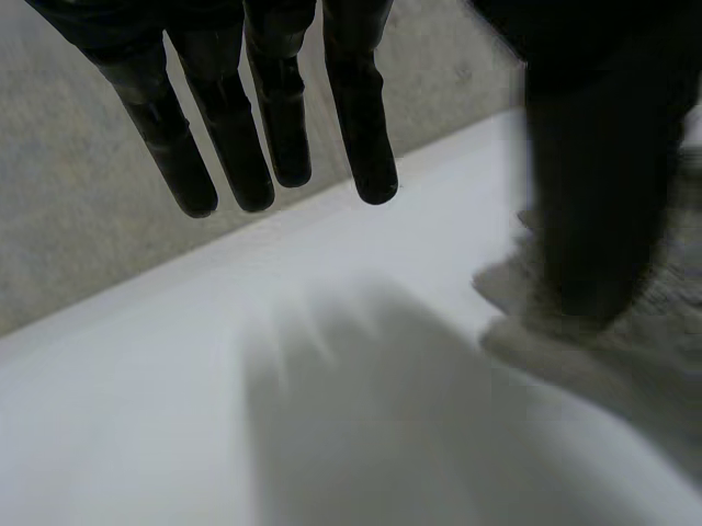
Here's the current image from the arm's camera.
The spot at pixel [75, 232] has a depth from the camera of 53.2 centimeters.
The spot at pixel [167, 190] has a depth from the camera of 54.7 centimeters.
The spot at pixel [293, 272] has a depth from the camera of 35.9 centimeters.
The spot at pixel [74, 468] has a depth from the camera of 22.2 centimeters.
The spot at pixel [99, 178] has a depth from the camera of 52.2 centimeters.
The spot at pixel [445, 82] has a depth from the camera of 60.1 centimeters.
